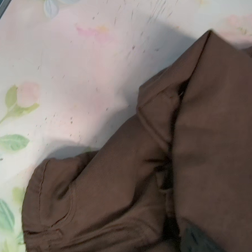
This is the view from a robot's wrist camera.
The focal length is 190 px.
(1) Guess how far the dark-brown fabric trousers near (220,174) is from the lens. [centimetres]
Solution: I'd say 24.9 cm.
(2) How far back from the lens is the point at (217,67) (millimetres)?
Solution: Depth: 249 mm.
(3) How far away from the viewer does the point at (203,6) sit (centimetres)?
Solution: Roughly 39.1 cm from the viewpoint.
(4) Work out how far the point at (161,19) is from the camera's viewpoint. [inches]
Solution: About 14.4 in from the camera.
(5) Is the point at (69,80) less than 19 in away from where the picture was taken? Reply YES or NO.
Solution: YES
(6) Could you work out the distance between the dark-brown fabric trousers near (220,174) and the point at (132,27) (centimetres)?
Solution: Roughly 26.4 cm in a straight line.
